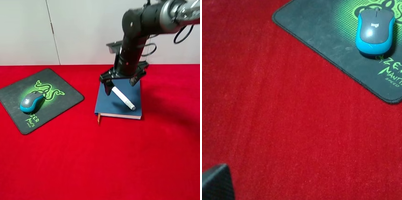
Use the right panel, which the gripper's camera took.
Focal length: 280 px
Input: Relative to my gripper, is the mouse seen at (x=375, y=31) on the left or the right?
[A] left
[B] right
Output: [B] right
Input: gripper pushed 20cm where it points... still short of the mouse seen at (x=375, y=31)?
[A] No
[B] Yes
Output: [B] Yes
